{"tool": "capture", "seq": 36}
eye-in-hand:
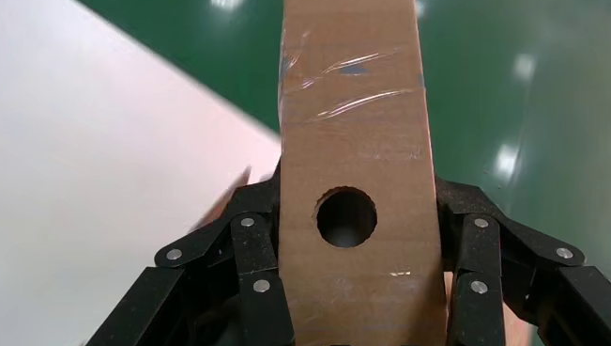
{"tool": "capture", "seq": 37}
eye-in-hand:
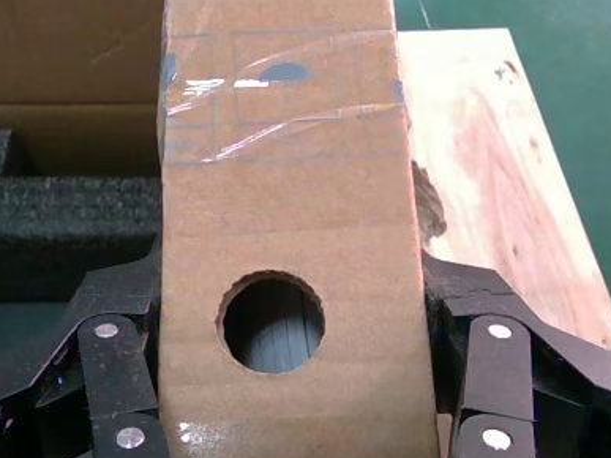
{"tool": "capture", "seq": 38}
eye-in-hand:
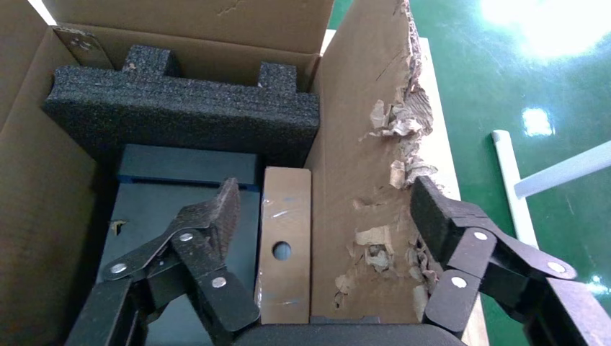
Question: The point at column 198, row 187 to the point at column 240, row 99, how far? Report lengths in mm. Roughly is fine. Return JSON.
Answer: {"value_mm": 124}

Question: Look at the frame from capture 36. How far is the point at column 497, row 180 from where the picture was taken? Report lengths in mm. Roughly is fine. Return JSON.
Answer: {"value_mm": 729}

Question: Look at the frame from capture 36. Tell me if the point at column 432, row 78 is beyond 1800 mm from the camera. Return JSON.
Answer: {"value": false}

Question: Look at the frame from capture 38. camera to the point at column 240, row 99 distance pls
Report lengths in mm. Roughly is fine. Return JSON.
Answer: {"value_mm": 330}

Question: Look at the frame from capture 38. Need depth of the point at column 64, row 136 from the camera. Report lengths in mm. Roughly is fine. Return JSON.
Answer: {"value_mm": 335}

